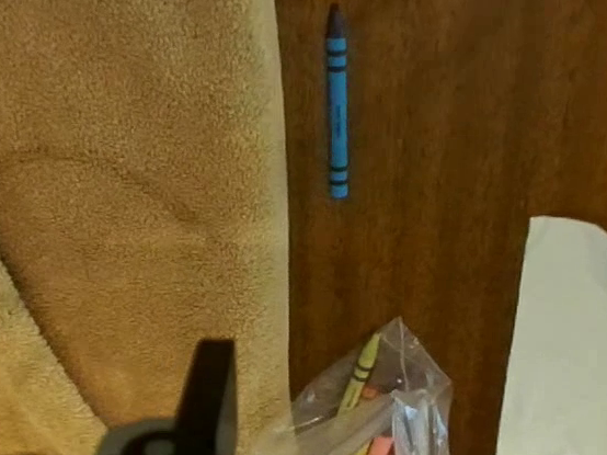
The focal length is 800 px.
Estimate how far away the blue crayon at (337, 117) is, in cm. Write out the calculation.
Physical size ≈ 8.5 cm
Edges: (336, 6), (339, 198)
Apparent size = √((339 − 336)² + (198 − 6)²) = 192 px
Distance from the camera = focal length × physical size / apparent size = 800 × 8.5 / 192 = 35.4 cm
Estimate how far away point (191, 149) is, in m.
0.361
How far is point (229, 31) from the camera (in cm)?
33.8
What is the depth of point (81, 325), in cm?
39.4
